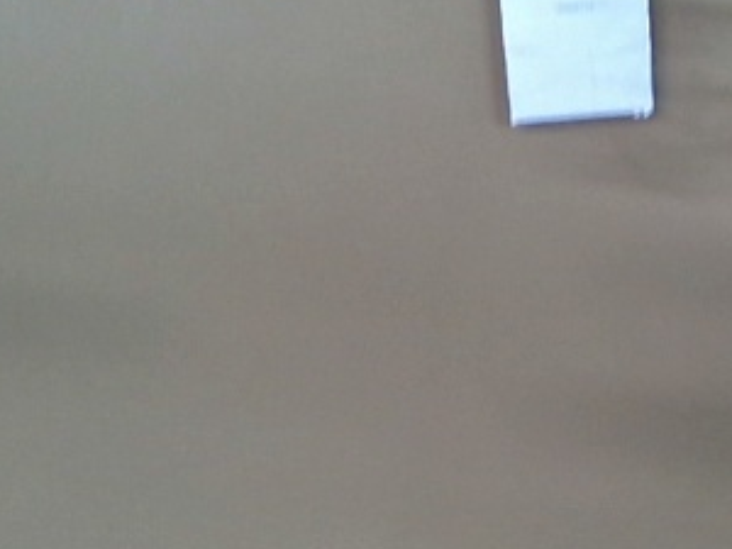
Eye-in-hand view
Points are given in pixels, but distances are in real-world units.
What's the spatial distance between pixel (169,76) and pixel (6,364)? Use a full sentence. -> A straight line from pixel (169,76) to pixel (6,364) would be 19.6 cm long.
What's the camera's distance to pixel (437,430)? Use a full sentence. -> In this image, the depth of pixel (437,430) is roughly 55.1 cm.
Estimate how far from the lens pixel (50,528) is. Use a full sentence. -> The photo places pixel (50,528) at a depth of 60.3 cm.
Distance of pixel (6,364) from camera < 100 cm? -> yes
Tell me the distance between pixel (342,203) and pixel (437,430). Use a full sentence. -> Measured in 3D, the distance from pixel (342,203) to pixel (437,430) is 14.3 cm.
